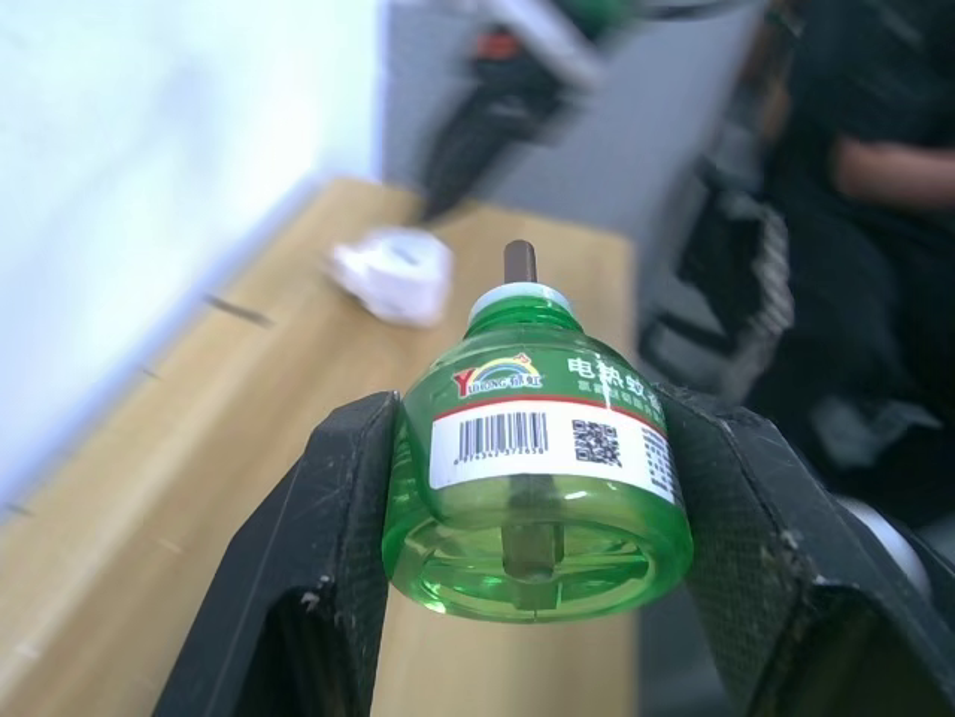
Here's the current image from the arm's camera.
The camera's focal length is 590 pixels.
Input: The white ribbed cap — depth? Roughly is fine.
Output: 11 centimetres
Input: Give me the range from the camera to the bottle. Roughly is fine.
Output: 7 centimetres
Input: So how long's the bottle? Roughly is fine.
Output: 6 centimetres
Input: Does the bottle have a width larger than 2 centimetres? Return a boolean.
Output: True
